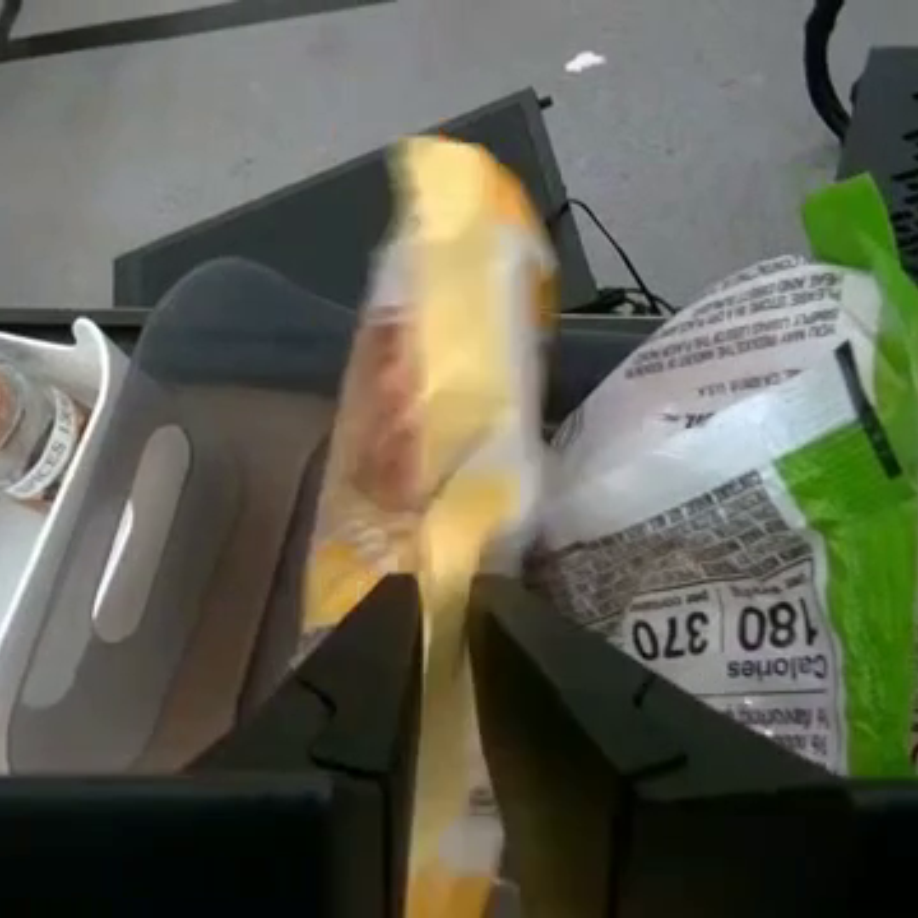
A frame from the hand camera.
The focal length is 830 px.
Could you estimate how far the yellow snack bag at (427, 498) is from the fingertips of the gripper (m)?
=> Close to 0.015 m.
